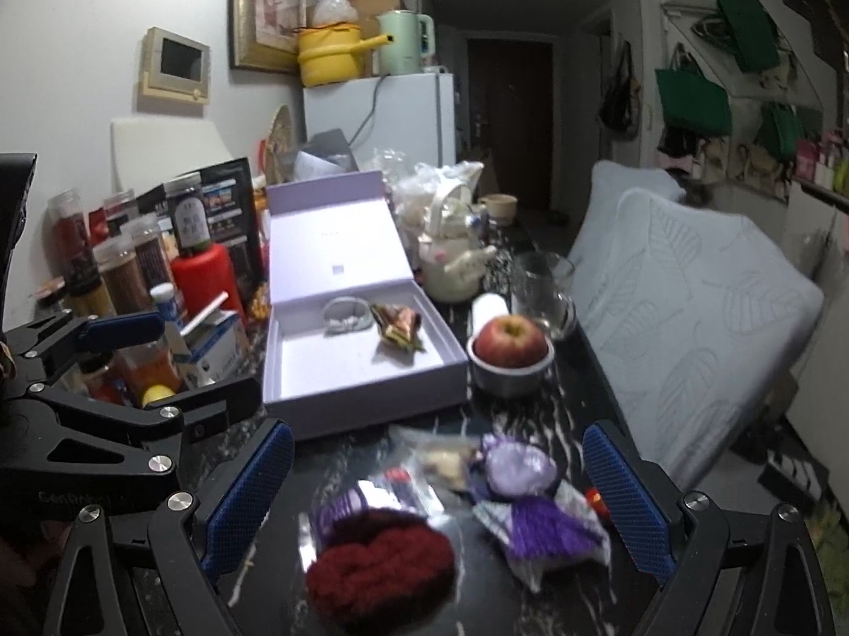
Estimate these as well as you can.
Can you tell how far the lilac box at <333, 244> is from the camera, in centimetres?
about 59.9 cm
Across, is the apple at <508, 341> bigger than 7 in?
no
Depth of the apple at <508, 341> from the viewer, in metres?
about 0.382 m
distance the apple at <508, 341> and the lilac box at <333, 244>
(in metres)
about 0.360 m
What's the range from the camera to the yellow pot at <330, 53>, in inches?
about 37.0 in
